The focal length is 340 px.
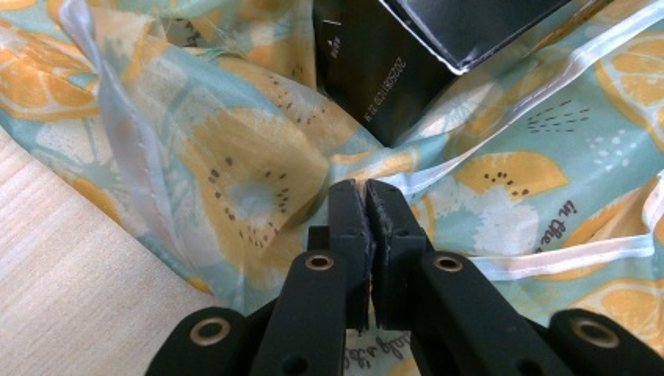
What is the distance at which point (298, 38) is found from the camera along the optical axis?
104mm

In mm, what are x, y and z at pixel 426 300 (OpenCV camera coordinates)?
(18, 22, 66)

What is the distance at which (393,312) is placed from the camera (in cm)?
7.7

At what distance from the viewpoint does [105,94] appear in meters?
0.08

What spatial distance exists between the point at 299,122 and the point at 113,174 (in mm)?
62

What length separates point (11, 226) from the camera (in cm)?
10.6

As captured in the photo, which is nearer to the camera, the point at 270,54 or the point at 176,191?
the point at 176,191

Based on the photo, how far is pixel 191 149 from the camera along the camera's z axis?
0.09 m

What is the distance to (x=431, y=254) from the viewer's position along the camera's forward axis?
73 mm

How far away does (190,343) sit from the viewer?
53 millimetres

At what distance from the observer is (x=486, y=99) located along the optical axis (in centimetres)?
11.5

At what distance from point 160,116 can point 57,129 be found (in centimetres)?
4.9

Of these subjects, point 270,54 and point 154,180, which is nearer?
point 154,180

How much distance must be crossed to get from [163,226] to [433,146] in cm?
7.8

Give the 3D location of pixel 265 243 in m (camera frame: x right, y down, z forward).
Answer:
(-0.018, 0.015, 0.091)

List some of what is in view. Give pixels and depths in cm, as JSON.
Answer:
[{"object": "lemon-print bag", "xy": [235, 157], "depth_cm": 8.7}]

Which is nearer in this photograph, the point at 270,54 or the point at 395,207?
the point at 395,207
